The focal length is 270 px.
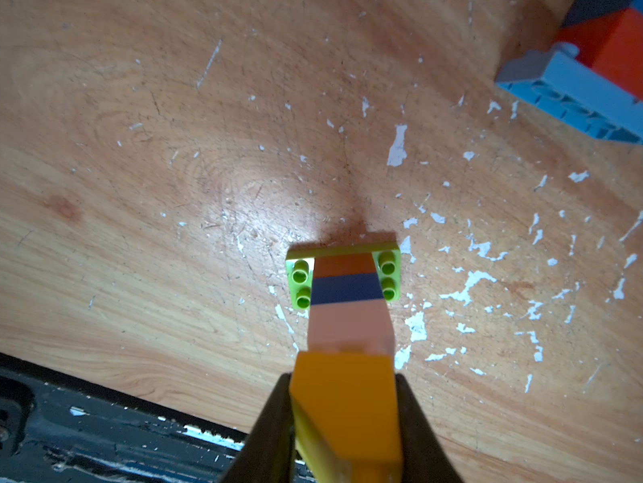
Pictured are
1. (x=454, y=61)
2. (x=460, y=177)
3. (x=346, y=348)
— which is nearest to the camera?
(x=346, y=348)

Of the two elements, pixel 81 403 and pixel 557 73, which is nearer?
pixel 557 73

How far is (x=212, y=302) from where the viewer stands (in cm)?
17.1

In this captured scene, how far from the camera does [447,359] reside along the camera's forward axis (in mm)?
190

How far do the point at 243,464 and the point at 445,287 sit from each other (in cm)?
14.5

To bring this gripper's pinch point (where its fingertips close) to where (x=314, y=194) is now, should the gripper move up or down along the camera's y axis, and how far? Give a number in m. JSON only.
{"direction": "up", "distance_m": 0.071}

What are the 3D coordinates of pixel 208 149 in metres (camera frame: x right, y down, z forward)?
(-0.055, -0.042, 0.135)

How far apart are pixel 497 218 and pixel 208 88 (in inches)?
6.36

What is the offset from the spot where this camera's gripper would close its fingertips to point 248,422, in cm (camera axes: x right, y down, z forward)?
(-6.2, 8.2, 11.9)

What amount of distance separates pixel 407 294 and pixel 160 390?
18.4 centimetres

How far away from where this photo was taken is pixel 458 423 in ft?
0.72

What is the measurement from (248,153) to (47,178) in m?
0.10

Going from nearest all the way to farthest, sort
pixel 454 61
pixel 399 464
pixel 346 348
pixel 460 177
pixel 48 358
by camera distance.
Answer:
pixel 399 464, pixel 346 348, pixel 454 61, pixel 460 177, pixel 48 358

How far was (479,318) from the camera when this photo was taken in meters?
0.17

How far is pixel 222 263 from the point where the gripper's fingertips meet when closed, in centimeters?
9.7

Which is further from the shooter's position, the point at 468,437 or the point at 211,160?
the point at 468,437

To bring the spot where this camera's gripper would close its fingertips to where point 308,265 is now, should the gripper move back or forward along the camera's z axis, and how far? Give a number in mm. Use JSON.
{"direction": "forward", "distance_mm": 54}

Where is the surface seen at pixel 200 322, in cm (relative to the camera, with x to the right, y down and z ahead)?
(-7.6, 4.8, 17.8)

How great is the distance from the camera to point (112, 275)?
0.539 ft

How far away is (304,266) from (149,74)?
4.29 inches

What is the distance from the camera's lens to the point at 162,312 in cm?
17.5

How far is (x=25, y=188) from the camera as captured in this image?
0.474 feet

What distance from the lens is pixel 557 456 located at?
0.24m

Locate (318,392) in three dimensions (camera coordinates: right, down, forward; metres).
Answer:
(-0.001, 0.039, 0.076)

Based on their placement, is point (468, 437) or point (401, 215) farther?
point (468, 437)

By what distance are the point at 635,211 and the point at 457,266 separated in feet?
0.34

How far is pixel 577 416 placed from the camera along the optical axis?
217 mm
